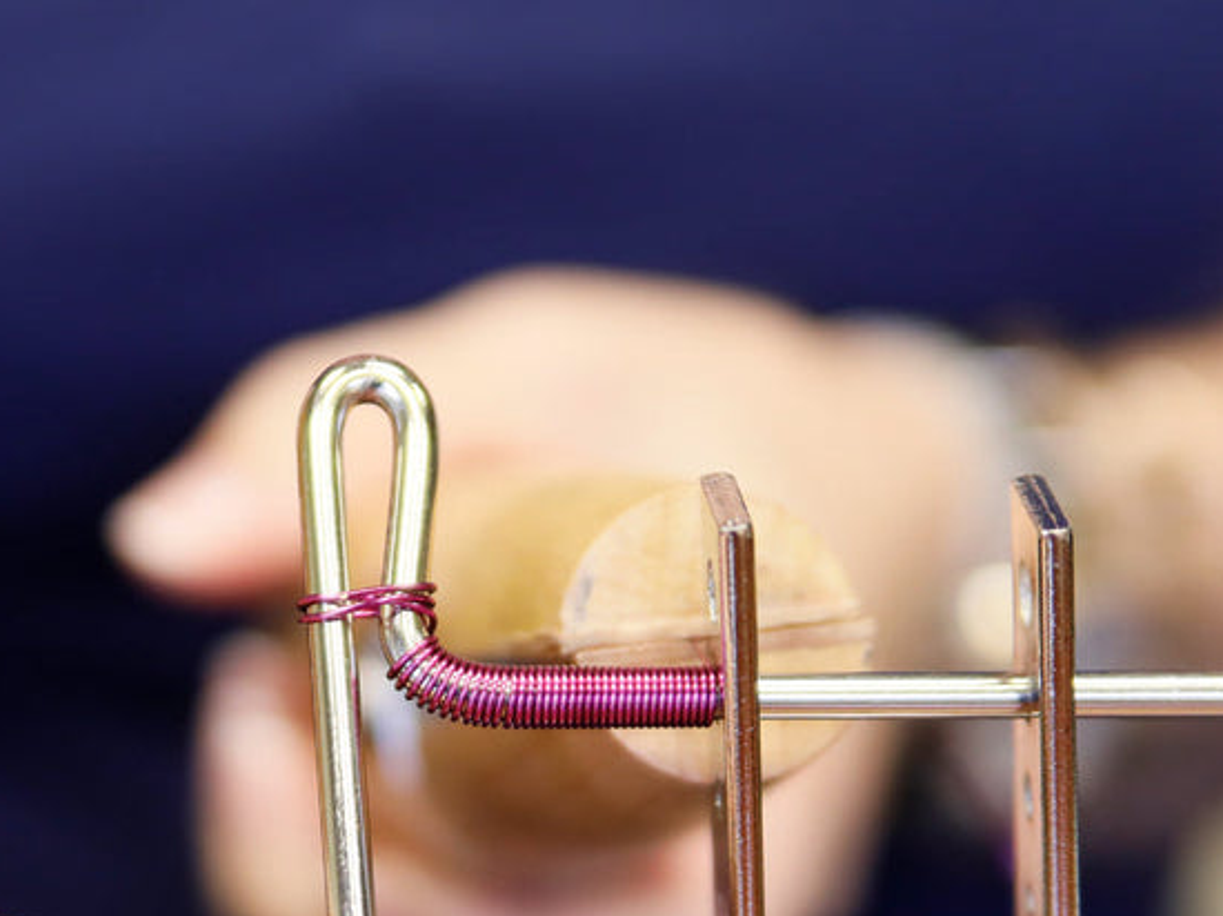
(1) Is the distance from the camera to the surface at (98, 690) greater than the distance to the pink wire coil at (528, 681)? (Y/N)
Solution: Y
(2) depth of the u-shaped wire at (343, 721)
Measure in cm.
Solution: Approximately 22.2 centimetres
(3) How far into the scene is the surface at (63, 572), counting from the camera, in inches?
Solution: Approximately 12.7 inches
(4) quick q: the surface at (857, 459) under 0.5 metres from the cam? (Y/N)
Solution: Y
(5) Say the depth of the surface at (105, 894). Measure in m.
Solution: Approximately 0.326 metres
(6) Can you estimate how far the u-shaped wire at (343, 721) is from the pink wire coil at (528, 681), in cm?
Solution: Approximately 1.5 centimetres
